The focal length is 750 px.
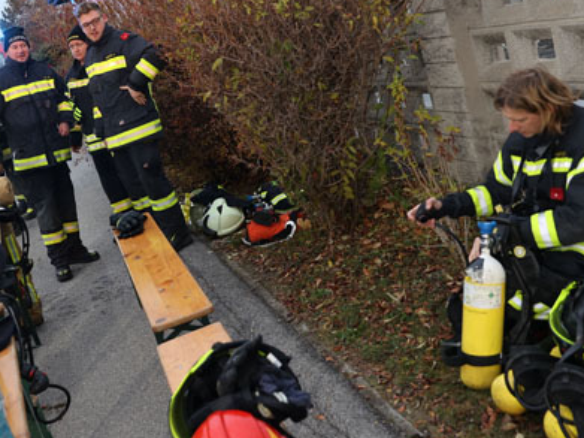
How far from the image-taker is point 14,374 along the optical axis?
3.30 m

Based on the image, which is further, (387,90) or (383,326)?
(387,90)

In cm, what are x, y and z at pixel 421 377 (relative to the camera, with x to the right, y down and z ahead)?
(68, 84, 404)

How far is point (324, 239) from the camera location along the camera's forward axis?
6.26 metres

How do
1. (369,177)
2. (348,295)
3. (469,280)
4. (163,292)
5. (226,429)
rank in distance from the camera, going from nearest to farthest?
(226,429), (469,280), (163,292), (348,295), (369,177)

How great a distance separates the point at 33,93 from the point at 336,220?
3.14 m

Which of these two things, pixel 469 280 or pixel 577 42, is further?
pixel 577 42

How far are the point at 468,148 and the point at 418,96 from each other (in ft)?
2.67

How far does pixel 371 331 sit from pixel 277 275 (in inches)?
58.6

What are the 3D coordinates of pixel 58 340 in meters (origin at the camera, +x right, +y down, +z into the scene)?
(-1.89, 0.98, 5.86)

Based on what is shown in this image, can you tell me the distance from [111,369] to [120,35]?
314 cm

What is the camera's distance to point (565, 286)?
3.42 metres

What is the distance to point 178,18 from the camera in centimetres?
597

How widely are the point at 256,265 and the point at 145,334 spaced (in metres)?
1.23

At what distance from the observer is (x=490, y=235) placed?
3.58 meters

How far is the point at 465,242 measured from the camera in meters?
4.92

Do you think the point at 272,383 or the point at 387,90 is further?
the point at 387,90

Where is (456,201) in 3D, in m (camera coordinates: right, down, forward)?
(0.80, -0.09, 3.82)

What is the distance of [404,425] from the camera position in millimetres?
3732

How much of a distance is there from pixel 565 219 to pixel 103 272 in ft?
16.6

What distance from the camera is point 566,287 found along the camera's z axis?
11.0 feet

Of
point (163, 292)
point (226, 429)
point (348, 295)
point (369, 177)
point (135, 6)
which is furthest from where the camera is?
point (135, 6)

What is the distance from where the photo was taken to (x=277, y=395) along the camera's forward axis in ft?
9.03
